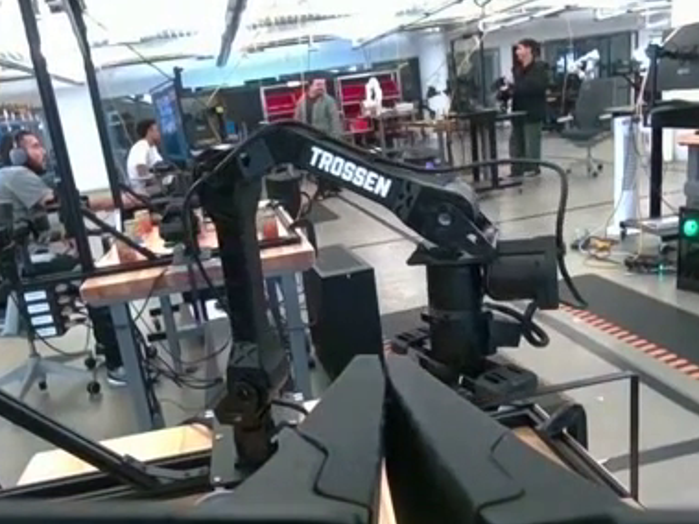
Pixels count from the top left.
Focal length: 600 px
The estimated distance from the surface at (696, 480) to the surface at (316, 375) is 1.58 m.
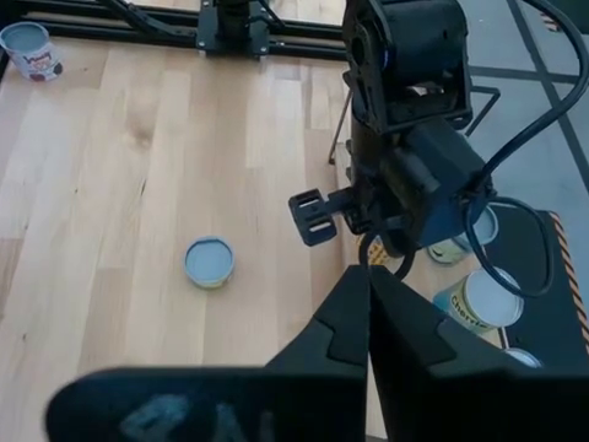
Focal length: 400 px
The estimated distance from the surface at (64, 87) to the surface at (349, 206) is 0.53 m.
